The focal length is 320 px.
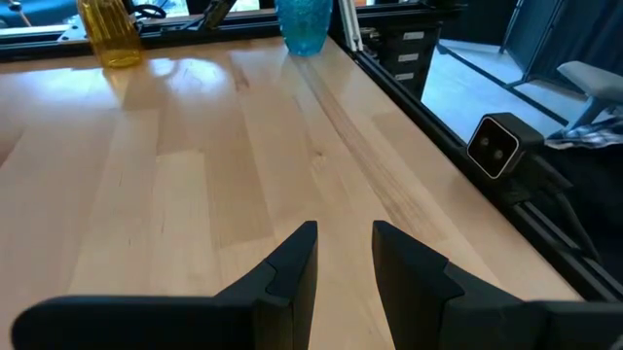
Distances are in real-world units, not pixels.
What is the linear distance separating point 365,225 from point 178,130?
0.23 metres

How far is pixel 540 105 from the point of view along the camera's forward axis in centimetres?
197.7

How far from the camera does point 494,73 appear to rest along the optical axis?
2.30m

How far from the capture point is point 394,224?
254 mm

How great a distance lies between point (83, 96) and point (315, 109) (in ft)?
0.97

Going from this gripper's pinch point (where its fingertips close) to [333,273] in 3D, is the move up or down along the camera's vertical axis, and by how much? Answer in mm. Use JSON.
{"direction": "down", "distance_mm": 48}

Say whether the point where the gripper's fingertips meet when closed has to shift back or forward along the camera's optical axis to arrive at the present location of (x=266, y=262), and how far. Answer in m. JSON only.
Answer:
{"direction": "back", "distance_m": 0.037}

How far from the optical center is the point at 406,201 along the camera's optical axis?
0.895ft

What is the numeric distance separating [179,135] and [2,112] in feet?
0.74

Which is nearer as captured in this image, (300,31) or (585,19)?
(300,31)

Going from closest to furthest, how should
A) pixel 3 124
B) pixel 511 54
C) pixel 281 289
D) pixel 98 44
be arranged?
pixel 281 289
pixel 3 124
pixel 98 44
pixel 511 54

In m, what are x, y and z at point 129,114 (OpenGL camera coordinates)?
(-0.217, 0.076, -0.369)

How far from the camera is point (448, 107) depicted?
1.93 meters

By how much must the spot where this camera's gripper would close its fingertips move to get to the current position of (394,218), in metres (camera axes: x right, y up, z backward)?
(0.056, -0.014, -0.149)

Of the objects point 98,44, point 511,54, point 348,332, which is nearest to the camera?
point 348,332

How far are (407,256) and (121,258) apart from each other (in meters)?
0.23

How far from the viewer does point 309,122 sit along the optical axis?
1.176ft

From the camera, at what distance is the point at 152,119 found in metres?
0.36

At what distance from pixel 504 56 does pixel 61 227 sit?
304.5cm

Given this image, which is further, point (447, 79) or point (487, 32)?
point (487, 32)

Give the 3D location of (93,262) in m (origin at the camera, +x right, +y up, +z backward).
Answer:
(-0.159, -0.060, -0.225)

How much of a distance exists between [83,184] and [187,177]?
0.09 m

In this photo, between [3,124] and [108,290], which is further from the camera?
[3,124]

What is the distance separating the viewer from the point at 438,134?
0.34 meters

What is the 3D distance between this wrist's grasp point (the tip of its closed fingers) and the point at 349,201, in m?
0.16

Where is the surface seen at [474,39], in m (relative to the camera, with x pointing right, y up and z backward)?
(1.356, 1.177, -2.645)

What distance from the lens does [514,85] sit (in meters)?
2.16
